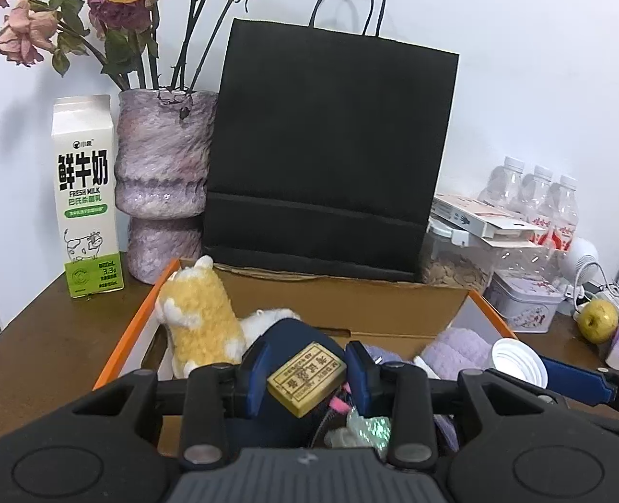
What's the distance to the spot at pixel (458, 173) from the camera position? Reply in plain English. Roughly 49.2 cm from the viewpoint.
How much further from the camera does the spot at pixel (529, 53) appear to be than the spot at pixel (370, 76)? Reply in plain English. The spot at pixel (529, 53) is 7.3 cm farther back.
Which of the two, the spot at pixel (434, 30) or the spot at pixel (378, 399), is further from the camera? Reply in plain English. The spot at pixel (434, 30).
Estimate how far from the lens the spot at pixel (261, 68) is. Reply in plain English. Estimated at 34.0 cm.
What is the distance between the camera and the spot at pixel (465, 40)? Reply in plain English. I'd estimate 41.4 cm.
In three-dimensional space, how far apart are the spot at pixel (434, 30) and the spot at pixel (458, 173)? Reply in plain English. I'd say 21.5 cm.
